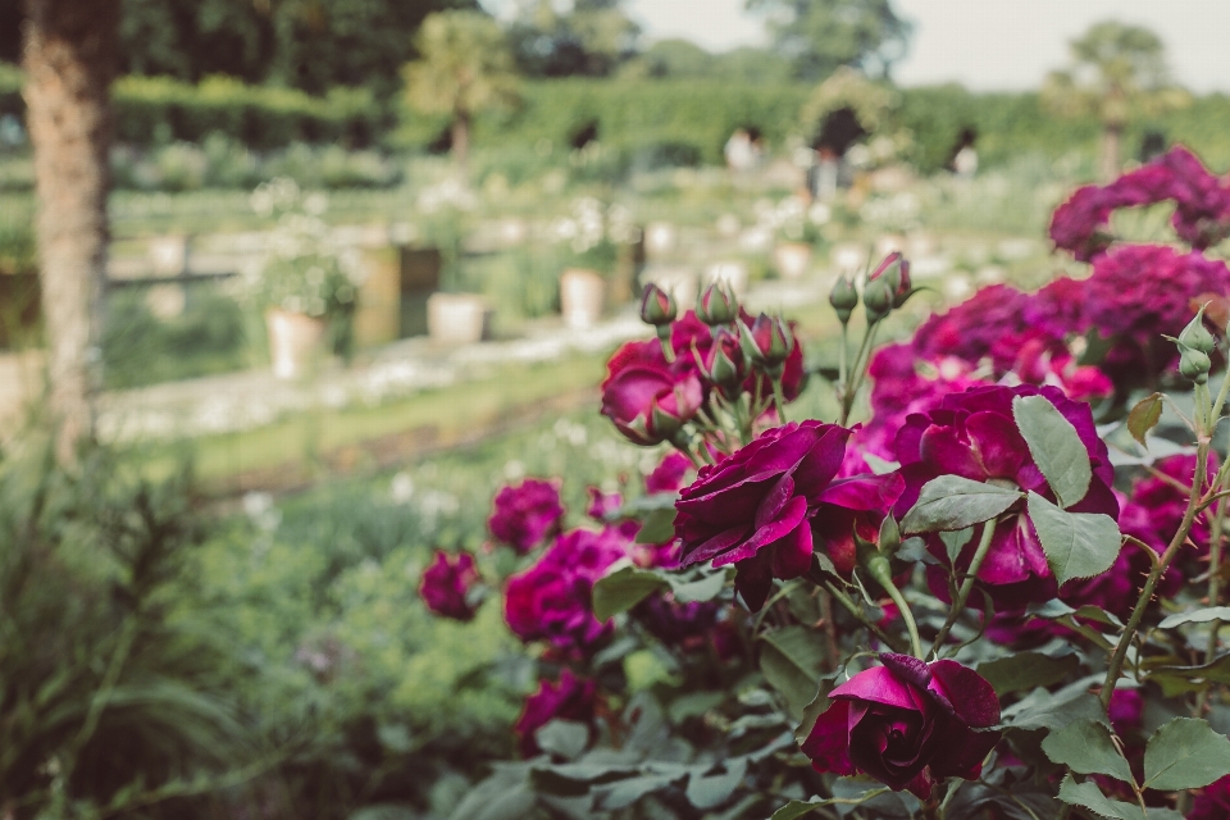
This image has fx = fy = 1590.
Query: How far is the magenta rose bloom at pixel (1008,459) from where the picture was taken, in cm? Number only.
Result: 63.9
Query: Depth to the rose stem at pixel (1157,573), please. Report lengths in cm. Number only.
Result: 60.8
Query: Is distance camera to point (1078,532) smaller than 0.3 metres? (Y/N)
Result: N
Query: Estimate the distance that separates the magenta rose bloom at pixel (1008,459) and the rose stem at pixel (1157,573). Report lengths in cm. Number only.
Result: 7.2
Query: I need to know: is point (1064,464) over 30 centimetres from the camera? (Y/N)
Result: Y
